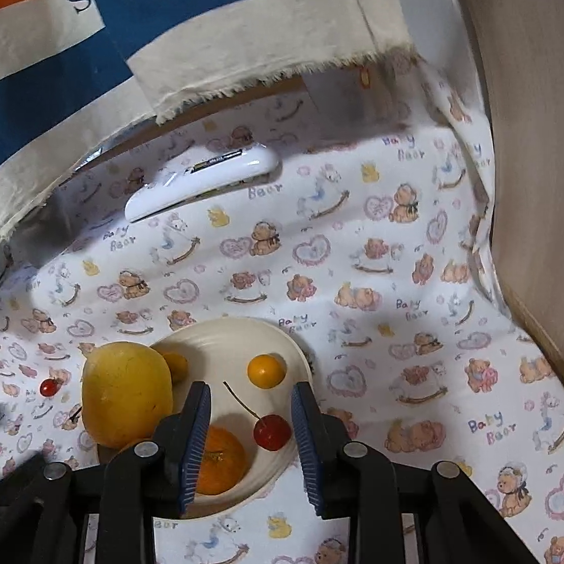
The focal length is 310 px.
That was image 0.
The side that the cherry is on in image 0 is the left.
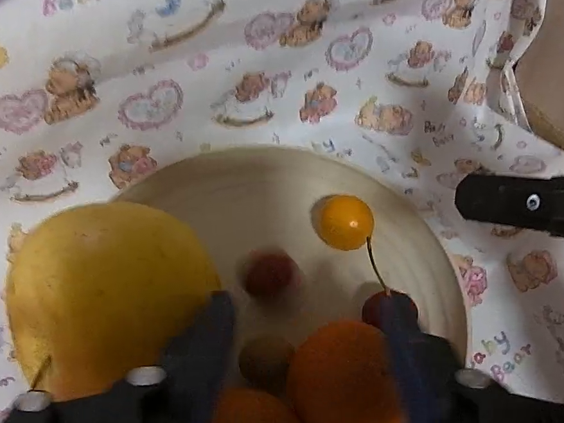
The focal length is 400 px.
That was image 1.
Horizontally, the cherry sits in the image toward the right.
